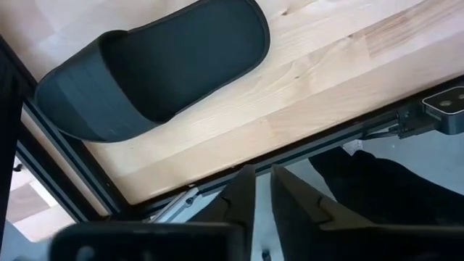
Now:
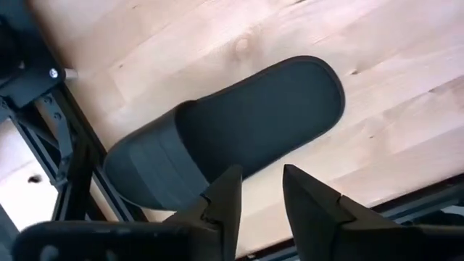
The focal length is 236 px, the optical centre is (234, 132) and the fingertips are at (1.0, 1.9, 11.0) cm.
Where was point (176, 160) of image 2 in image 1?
[107, 92]
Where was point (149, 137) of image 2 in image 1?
[78, 68]
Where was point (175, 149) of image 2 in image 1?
[105, 81]
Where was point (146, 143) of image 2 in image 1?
[74, 73]
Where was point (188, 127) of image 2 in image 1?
[118, 58]
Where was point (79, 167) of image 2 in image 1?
[6, 97]
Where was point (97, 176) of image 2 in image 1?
[29, 107]
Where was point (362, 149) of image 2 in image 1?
[289, 88]
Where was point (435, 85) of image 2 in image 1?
[353, 31]
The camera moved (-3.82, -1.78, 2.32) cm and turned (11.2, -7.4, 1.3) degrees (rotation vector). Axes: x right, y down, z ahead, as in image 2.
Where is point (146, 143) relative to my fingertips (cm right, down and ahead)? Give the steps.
Match in image 1: (74, 73)
Lens distortion: small, but the shift is too small to rely on once the turn is undone
Depth ≈ 21.6 cm
Right of the camera = (x - centre x) * depth / focal length = (146 - 234) * 21.6 / 236 = -8.1 cm
Down from the camera = (y - centre y) * depth / focal length = (143 - 132) * 21.6 / 236 = 1.0 cm
From the fingertips = (right, down, depth) - fingertips = (-8.1, 1.0, 21.6) - (1.0, 1.9, 11.0) = (-9.1, -0.9, 10.6) cm
Between the fingers? no
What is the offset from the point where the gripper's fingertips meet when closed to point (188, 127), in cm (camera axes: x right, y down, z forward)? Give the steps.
Match in image 1: (118, 58)
Lens distortion: small
With the camera's turn undone = (118, 58) rotated by (-11.2, 7.4, -1.3) degrees = (156, 111)
Parallax in x = 156 - 188 = -32 px
Pixels from centre = 156 - 234 = -78 px
Depth = (focal length * move right - pixels from centre * move ahead) / parallax = (236 * (-3.82) - (-78) * 2.32) / (-32) = (-901.52 - (-180.96)) / (-32) = -720.56 / (-32) = 22.5 cm
Right of the camera = (x - centre x) * depth / focal length = (188 - 234) * 22.5 / 236 = -4.4 cm
Down from the camera = (y - centre y) * depth / focal length = (127 - 132) * 22.5 / 236 = -0.5 cm
From the fingertips = (right, down, depth) - fingertips = (-4.4, -0.5, 22.5) - (1.0, 1.9, 11.0) = (-5.4, -2.4, 11.5) cm
Between the fingers? no
